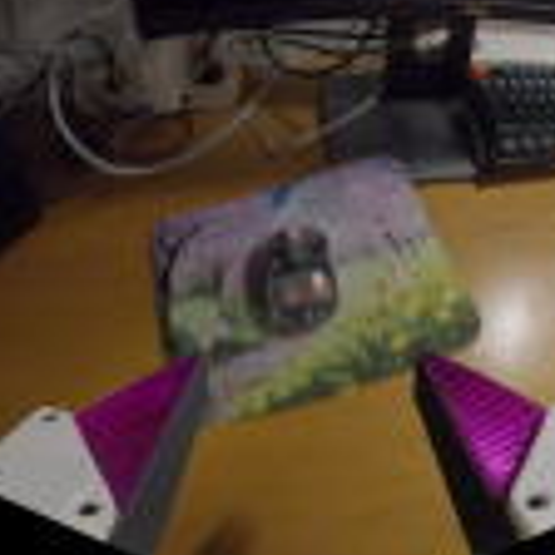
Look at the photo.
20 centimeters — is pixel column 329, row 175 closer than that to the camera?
no
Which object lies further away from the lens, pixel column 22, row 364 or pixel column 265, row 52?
pixel column 265, row 52
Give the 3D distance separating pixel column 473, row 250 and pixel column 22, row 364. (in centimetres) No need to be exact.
roughly 45 centimeters
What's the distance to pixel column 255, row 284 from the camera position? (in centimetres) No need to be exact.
roughly 39 centimeters
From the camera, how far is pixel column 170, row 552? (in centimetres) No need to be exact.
roughly 28 centimeters
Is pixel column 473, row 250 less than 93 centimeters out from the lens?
yes
